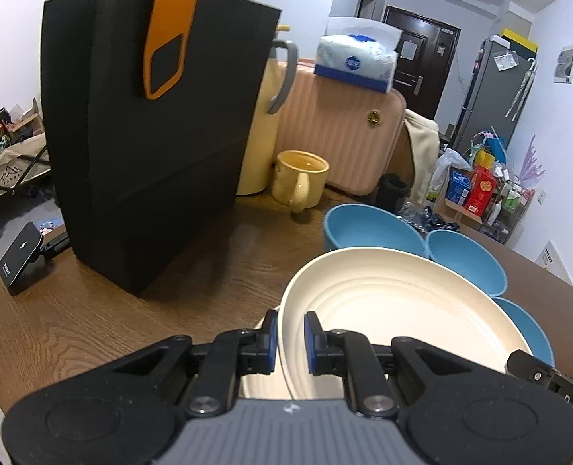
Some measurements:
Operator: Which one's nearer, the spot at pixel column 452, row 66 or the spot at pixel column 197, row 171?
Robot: the spot at pixel column 197, row 171
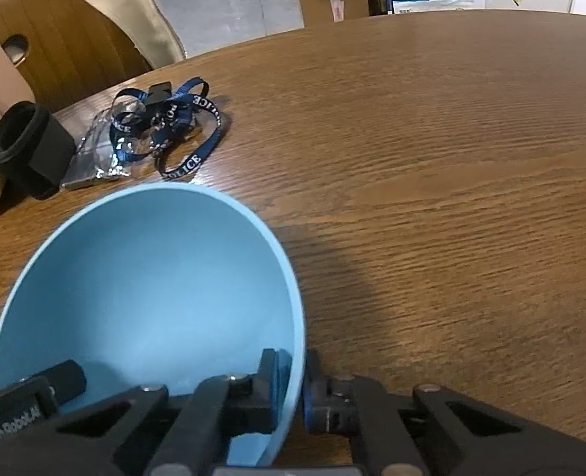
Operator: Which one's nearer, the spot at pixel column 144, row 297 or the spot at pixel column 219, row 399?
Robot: the spot at pixel column 219, row 399
